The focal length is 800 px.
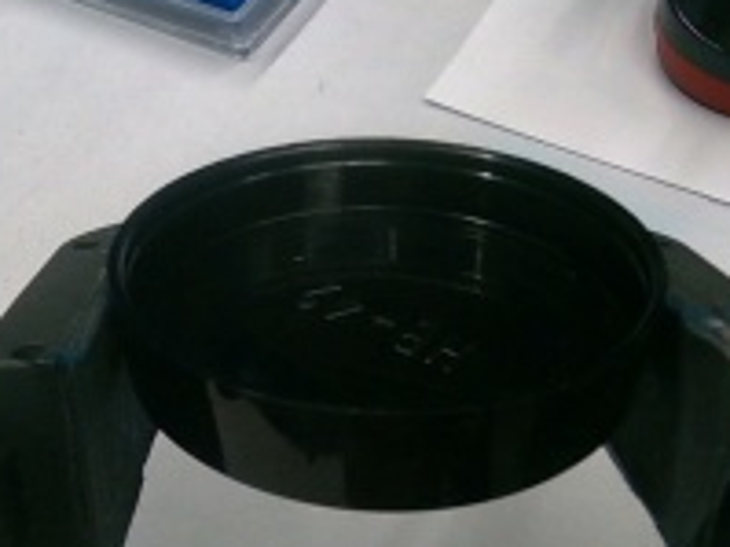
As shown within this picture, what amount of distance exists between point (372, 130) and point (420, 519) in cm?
9.6

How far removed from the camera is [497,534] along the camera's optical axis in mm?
140

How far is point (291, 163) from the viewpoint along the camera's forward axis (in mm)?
102

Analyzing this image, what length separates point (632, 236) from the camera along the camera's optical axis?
9.3 cm

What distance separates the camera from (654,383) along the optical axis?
87mm

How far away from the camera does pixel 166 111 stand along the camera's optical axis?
0.206 m

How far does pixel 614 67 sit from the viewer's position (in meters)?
0.201

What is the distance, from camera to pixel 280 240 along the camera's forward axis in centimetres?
10.2

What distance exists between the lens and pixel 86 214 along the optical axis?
7.43 inches

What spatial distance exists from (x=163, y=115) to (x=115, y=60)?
0.090ft

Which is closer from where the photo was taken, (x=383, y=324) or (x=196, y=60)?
(x=383, y=324)

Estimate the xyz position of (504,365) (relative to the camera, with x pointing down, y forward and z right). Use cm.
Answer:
(1.1, 9.2, 1.6)

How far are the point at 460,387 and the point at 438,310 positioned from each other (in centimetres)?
1.2

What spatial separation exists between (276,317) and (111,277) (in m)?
0.021

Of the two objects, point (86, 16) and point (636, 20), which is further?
point (86, 16)

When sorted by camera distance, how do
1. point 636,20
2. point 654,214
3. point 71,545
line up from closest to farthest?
point 71,545, point 654,214, point 636,20

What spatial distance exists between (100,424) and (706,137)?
158mm

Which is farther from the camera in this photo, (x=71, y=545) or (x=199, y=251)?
(x=199, y=251)

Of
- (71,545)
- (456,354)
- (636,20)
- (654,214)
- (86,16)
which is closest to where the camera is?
(71,545)

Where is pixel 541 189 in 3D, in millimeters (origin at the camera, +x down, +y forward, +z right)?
(-10, 102, 22)

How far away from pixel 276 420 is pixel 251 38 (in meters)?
0.164

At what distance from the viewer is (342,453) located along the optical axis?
0.219 feet

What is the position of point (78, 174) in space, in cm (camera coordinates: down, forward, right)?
(-2.4, 19.6, -7.1)
